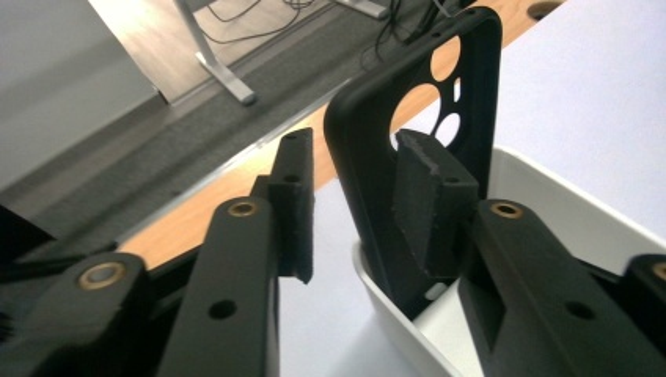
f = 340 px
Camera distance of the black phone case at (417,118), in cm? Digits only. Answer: 31.6
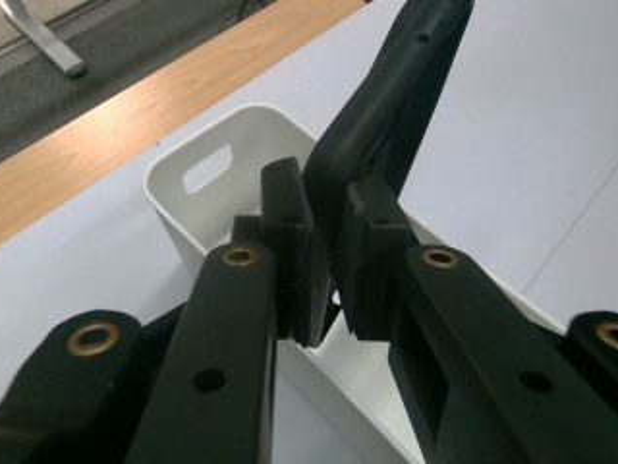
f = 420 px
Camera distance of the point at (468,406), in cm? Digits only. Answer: 5.8
